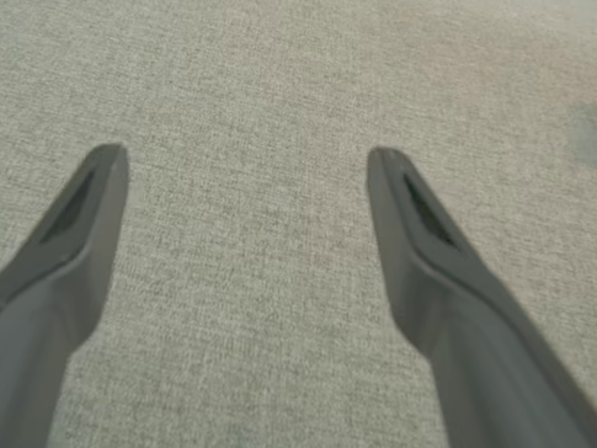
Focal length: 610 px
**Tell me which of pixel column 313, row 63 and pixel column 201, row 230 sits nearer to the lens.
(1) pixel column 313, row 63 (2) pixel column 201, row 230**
2

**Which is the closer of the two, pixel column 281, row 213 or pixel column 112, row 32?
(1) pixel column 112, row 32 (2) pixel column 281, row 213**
2

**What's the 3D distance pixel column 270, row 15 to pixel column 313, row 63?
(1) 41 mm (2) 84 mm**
1

